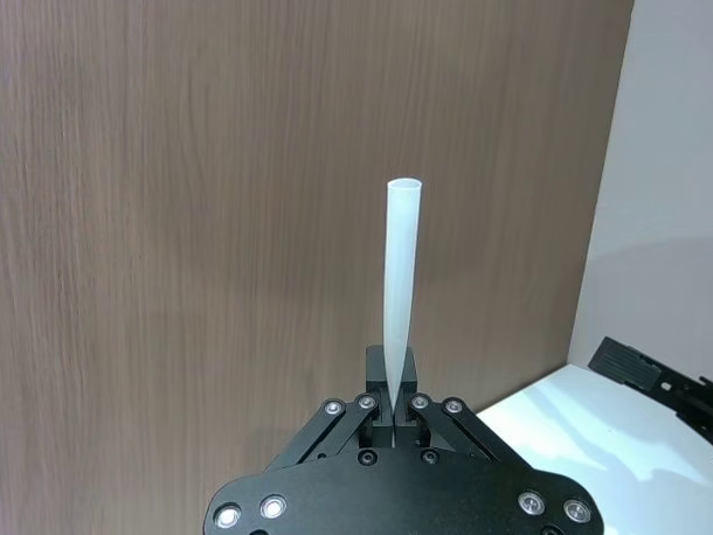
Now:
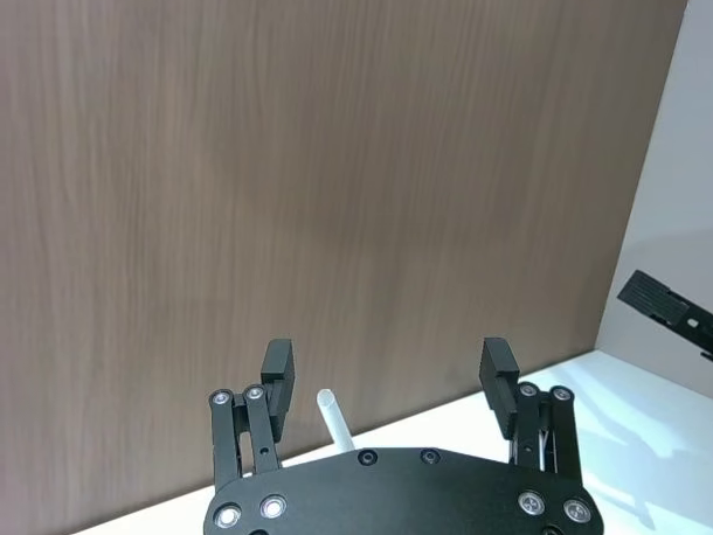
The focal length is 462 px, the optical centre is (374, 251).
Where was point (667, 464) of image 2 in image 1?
[647, 485]
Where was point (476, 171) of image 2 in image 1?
[435, 206]
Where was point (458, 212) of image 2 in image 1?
[420, 249]
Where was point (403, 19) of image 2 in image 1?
[347, 63]
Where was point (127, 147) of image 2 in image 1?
[50, 227]
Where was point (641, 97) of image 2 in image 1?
[593, 116]
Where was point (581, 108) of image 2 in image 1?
[536, 133]
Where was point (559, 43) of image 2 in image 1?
[509, 73]
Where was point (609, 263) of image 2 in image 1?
[576, 279]
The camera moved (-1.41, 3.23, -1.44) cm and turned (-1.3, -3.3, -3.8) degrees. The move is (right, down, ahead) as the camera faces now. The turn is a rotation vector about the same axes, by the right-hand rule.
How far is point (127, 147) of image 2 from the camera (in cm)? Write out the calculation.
Same point in image 1: (50, 227)
Lens distortion: small
Without the rotation = (50, 227) rotated by (1.3, 3.3, 3.8) degrees = (90, 198)
Parallax in y = 198 − 147 = 51 px
Pixels from centre = 198 − 251 = -53 px
Depth = (focal length × move down − pixels from centre × move ahead) ÷ parallax = (462 × 3.23 − (-53) × (-1.44)) ÷ 51 = (1492.26 − 76.32) ÷ 51 = 1415.94 ÷ 51 = 27.8 cm
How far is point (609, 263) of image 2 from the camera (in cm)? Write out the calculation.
Same point in image 1: (576, 279)
Lens distortion: small
Without the rotation = (576, 279) rotated by (1.3, 3.3, 3.8) degrees = (606, 284)
Parallax in y = 284 − 263 = 21 px
Pixels from centre = 284 − 251 = 33 px
Depth = (focal length × move down − pixels from centre × move ahead) ÷ parallax = (462 × 3.23 − 33 × (-1.44)) ÷ 21 = (1492.26 − (-47.52)) ÷ 21 = 1539.78 ÷ 21 = 73.3 cm
